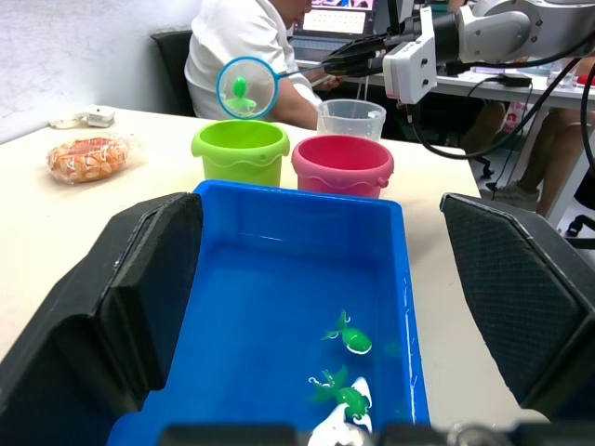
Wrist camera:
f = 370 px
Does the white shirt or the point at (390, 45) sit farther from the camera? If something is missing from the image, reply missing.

white shirt

